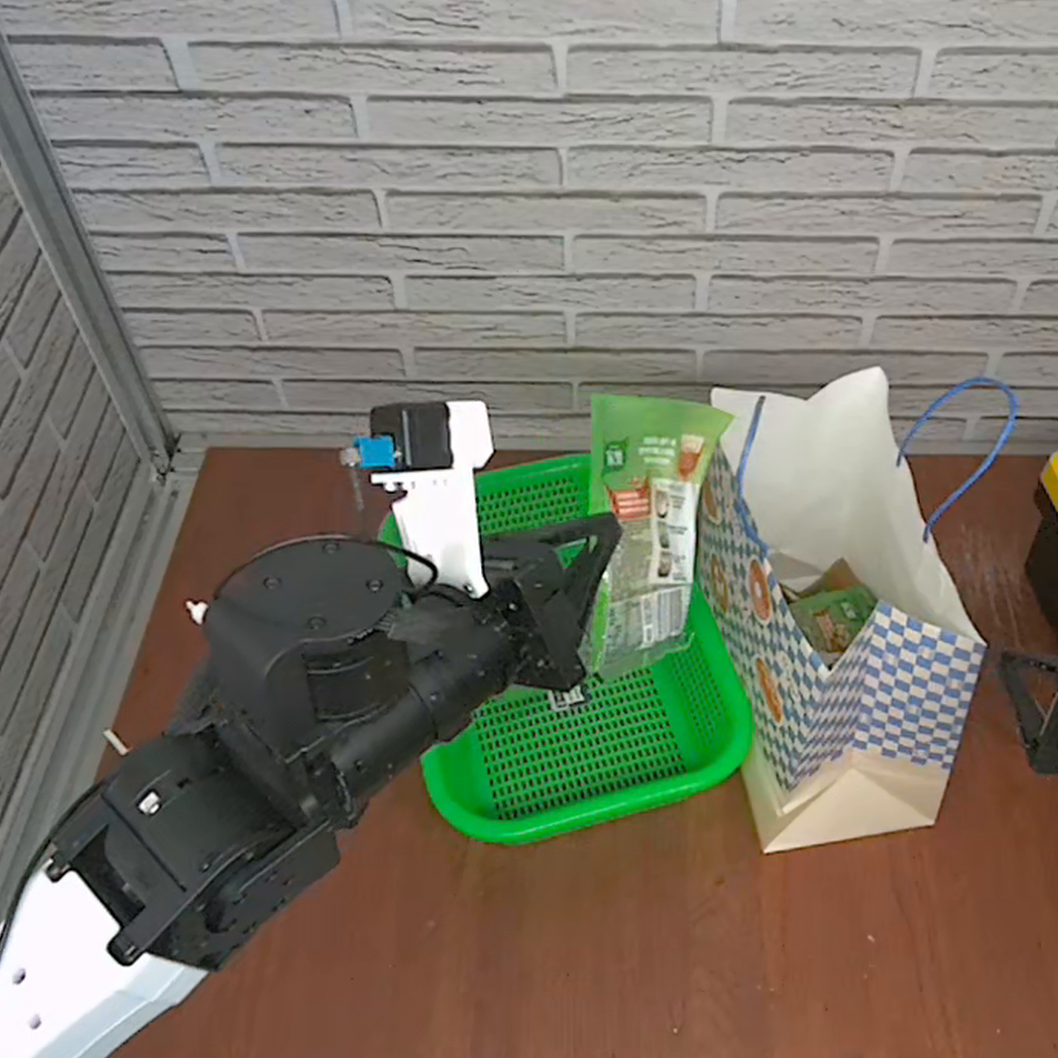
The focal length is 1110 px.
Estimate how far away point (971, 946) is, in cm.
88.6
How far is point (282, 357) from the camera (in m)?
1.175
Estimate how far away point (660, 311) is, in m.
1.131
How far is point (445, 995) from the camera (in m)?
0.863
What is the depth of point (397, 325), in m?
1.147
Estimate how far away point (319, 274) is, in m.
1.102
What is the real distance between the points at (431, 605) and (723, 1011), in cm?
49.1
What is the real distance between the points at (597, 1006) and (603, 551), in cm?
44.1
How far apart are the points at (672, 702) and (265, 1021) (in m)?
0.420
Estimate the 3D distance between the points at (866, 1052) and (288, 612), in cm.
62.9
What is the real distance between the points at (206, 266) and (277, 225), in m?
0.093
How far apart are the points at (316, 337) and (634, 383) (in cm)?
33.7
